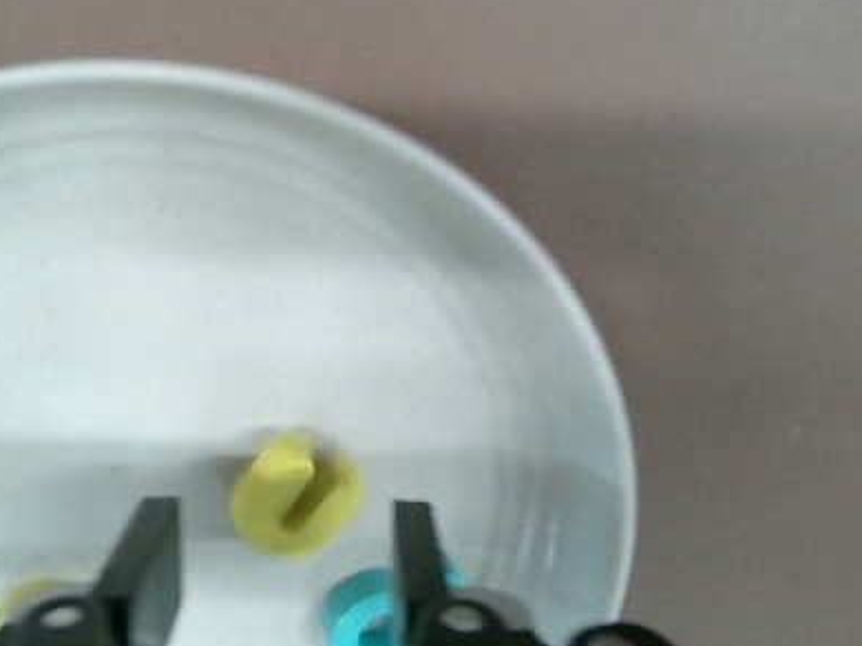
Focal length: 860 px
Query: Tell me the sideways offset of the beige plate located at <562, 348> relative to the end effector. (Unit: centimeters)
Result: 5.4 cm right
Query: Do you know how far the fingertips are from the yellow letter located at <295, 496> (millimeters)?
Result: About 18 mm
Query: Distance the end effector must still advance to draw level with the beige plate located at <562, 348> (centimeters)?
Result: About 0.9 cm
